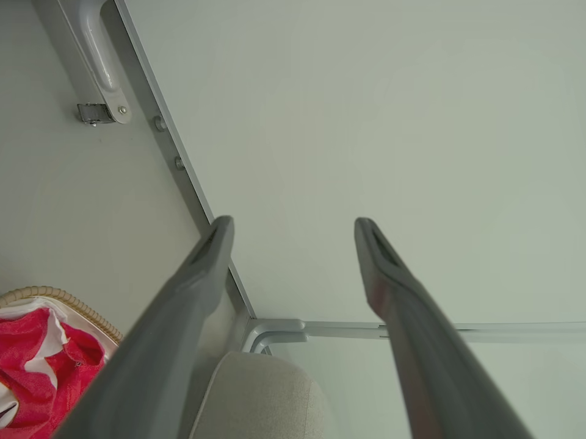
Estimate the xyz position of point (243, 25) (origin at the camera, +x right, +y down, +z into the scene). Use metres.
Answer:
(-0.086, -0.341, 0.505)

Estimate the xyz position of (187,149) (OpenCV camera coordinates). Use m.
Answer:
(-0.240, -0.161, 0.672)

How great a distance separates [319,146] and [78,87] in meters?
0.460

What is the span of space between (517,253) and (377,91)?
0.482m

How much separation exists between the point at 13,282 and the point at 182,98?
1.417ft

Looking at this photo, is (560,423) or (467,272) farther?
(560,423)

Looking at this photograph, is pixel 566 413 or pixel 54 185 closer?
pixel 54 185

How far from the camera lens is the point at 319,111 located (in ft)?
1.869

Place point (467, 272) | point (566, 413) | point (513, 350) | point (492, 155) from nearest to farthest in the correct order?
point (492, 155), point (467, 272), point (513, 350), point (566, 413)

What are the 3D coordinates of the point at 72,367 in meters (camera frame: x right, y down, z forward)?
(-0.284, 0.192, 0.372)

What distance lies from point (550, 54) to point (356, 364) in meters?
0.979

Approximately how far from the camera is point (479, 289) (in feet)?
2.467

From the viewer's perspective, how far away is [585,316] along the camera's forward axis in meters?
0.732

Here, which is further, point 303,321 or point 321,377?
point 321,377

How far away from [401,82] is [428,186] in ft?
0.724

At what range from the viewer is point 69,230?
19.09 inches

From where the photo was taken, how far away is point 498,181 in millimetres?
576

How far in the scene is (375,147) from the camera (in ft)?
1.935

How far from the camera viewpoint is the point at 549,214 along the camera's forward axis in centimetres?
59.1

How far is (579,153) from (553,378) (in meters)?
0.756

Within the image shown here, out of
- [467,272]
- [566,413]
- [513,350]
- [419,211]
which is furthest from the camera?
[566,413]

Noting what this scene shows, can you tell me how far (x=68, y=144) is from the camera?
0.488 m

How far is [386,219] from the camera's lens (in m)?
0.682
